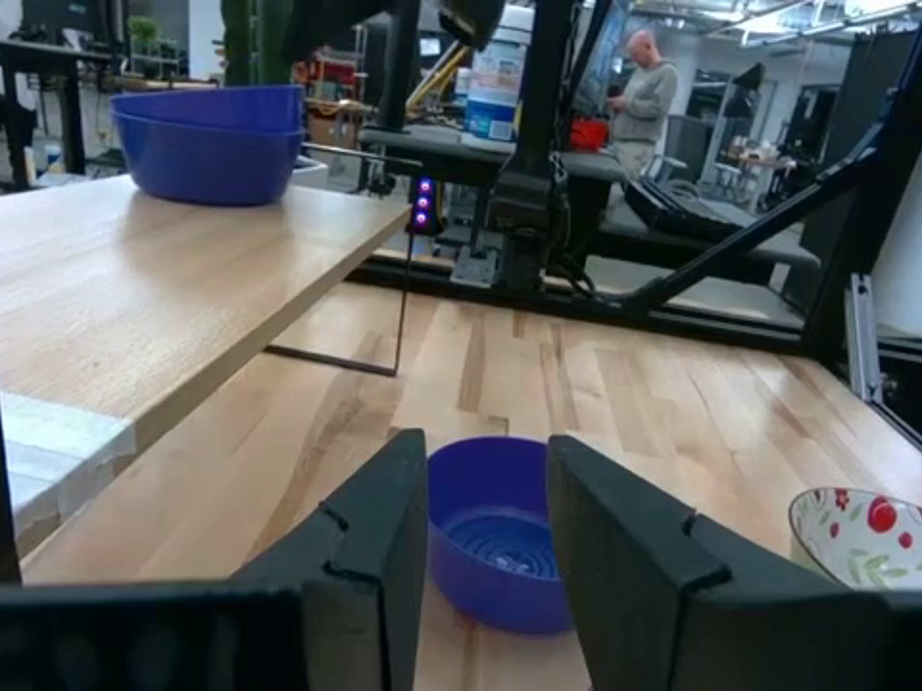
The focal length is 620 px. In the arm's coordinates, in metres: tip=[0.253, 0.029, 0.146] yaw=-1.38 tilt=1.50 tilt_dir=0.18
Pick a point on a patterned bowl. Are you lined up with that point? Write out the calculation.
Patterned bowl: at (874, 540)
Spot straight below the gripper: below the picture
Error right in the picture: about 0.244 m
Error up in the picture: about 0.170 m
Picture right, in the arm's axes = (cos(yaw), sin(yaw)) = (cos(-1.38), sin(-1.38)) = (0.190, -0.982)
Picture up, in the arm's axes = (-sin(yaw), cos(yaw)) = (0.982, 0.190)
Move = error right * picture right + error up * picture up = 0.244 * (0.190, -0.982) + 0.170 * (0.982, 0.190) = (0.213, -0.207) m
Target = tip + move = (0.253, 0.029) + (0.213, -0.207) = (0.466, -0.178) m
Length of the move = sqrt(0.213^2 + (-0.207)^2) = 0.297 m
Lined up (within 0.02 m)? 0.297 >= 0.02, so no
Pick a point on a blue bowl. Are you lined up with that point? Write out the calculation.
Blue bowl: at (260, 108)
Spot straight below the gripper: below the picture
Error right in the picture: about -0.134 m
Error up in the picture: about 0.345 m
Picture right, in the arm's axes = (cos(yaw), sin(yaw)) = (cos(-1.38), sin(-1.38)) = (0.190, -0.982)
Picture up, in the arm's axes = (-sin(yaw), cos(yaw)) = (0.982, 0.190)
Move = error right * picture right + error up * picture up = -0.134 * (0.190, -0.982) + 0.345 * (0.982, 0.190) = (0.313, 0.197) m
Target = tip + move = (0.253, 0.029) + (0.313, 0.197) = (0.566, 0.226) m
Length of the move = sqrt(0.313^2 + 0.197^2) = 0.370 m
Lined up (within 0.02 m)? 0.370 >= 0.02, so no
